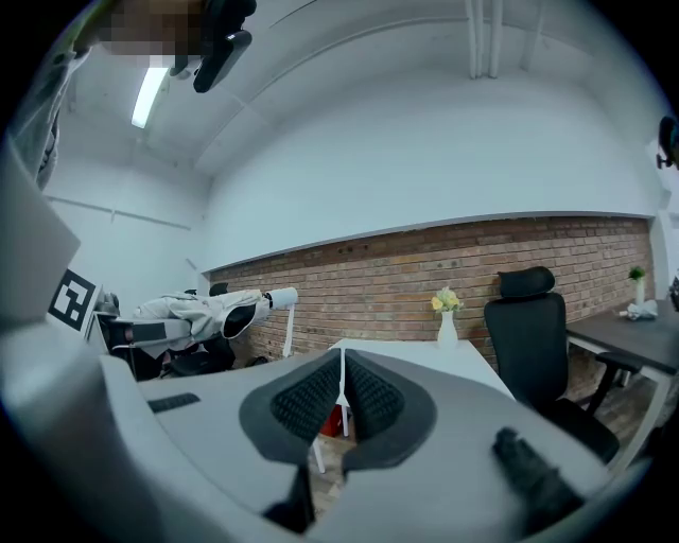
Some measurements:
> Checking: how far is the surface at (384, 361) from my camera right now (feet)?
0.3
> Say the depth of the surface at (294, 279). Report lengths in feet.
4.5
> depth of the surface at (233, 160)
Report lengths in feet.
6.7
> Which one's nearer, the surface at (288, 182) or the surface at (430, 352)?
surface at (430, 352)
> Report the point-to-point distance between the surface at (233, 160) and the surface at (366, 318). Report lengths in feet.
10.0
> Say the depth of the surface at (277, 155). Report lengths in feet.
4.9
> how far is it the surface at (430, 352) to the surface at (294, 279)
Report lengths in feet.
3.8
